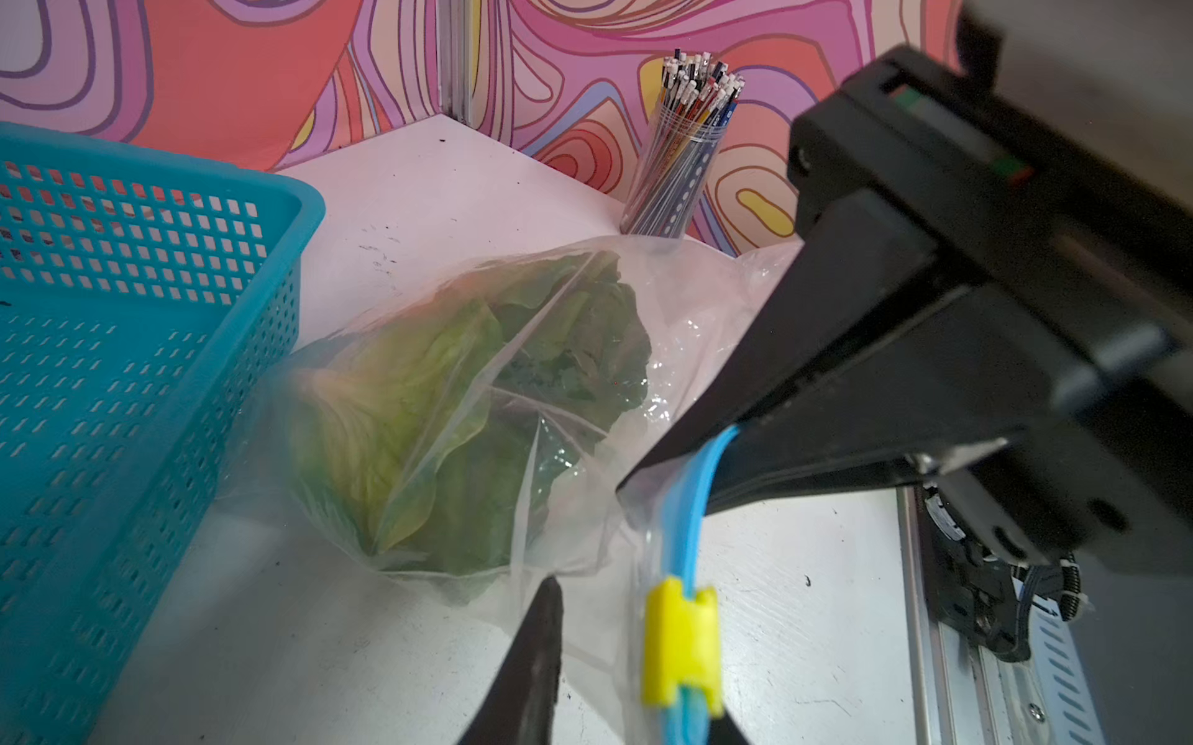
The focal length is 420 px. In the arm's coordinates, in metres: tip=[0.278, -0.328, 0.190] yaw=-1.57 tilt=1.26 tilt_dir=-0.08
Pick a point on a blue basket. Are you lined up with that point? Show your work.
Blue basket: at (129, 361)
Going straight down, the gripper lands at: (599, 601)
Error right in the picture ~ -0.292 m
Error up in the picture ~ 0.174 m
Picture right, in the arm's axes = (cos(yaw), sin(yaw)) = (cos(-1.57), sin(-1.57)) = (0.001, -1.000)
Picture up, in the arm's axes = (-sin(yaw), cos(yaw)) = (1.000, 0.001)
Move = error right * picture right + error up * picture up = -0.292 * (0.001, -1.000) + 0.174 * (1.000, 0.001) = (0.174, 0.292) m
New position = tip + move = (0.278, -0.328) + (0.174, 0.292) = (0.452, -0.036) m
Distance to move = sqrt(0.174**2 + 0.292**2) = 0.340 m
Lined up (within 0.02 m)? 0.340 >= 0.02, so no
